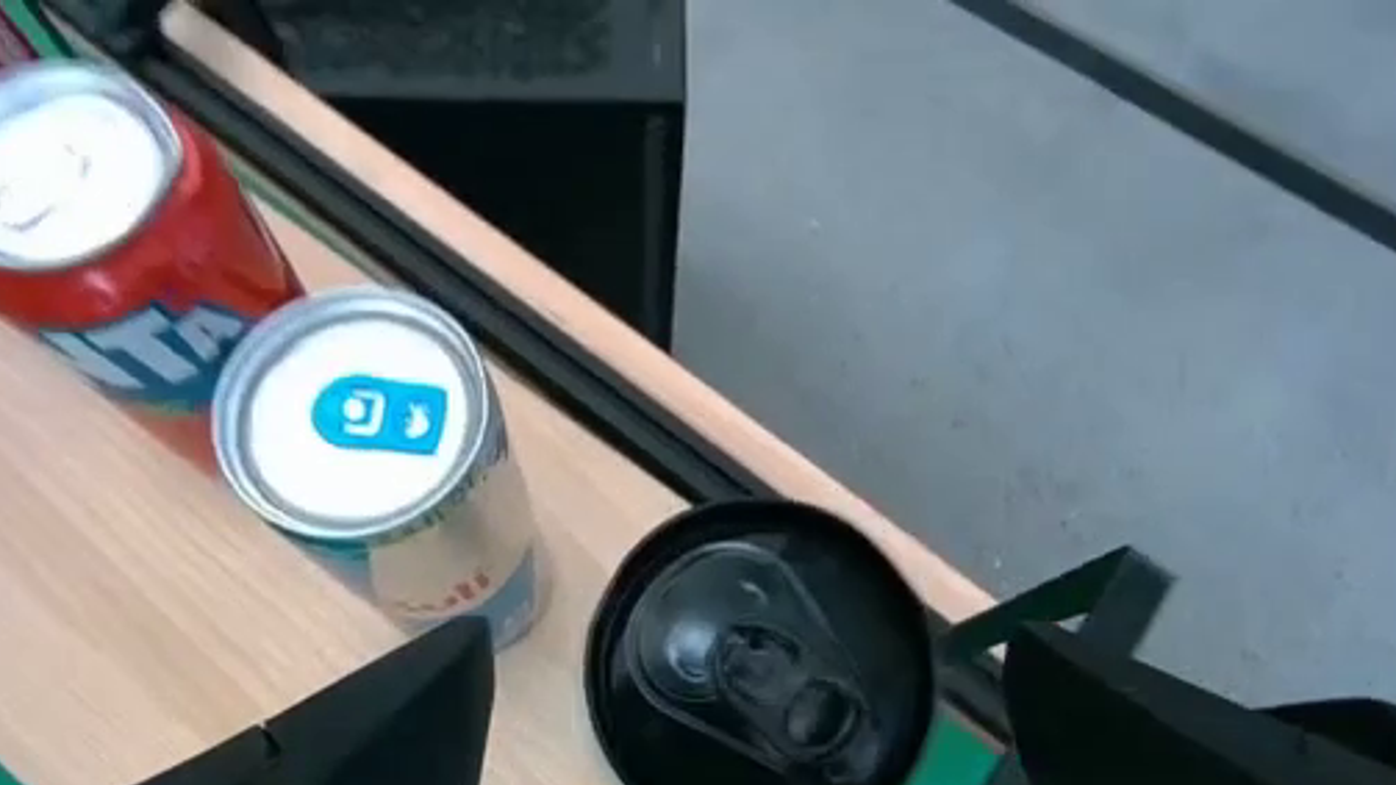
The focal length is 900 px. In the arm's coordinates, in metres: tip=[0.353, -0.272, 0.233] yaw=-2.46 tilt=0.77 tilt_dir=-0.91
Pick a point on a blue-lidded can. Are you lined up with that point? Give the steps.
Blue-lidded can: at (364, 431)
Going straight down, the gripper lands at: (729, 713)
Offset right in the image ≈ -0.067 m
Offset up in the image ≈ 0.053 m
Image right, in the arm's axes = (cos(yaw), sin(yaw)) = (cos(-2.46), sin(-2.46)) = (-0.777, -0.630)
Image up, in the arm's axes = (-sin(yaw), cos(yaw)) = (0.630, -0.777)
Move = offset right × image right + offset up × image up = -0.067 × (-0.777, -0.630) + 0.053 × (0.630, -0.777) = (0.085, 0.001) m
Target = tip + move = (0.353, -0.272) + (0.085, 0.001) = (0.438, -0.271) m
Distance to move = √(0.085² + 0.001²) = 0.085 m
Lined up (within 0.02 m)? 0.085 ≥ 0.02, so no
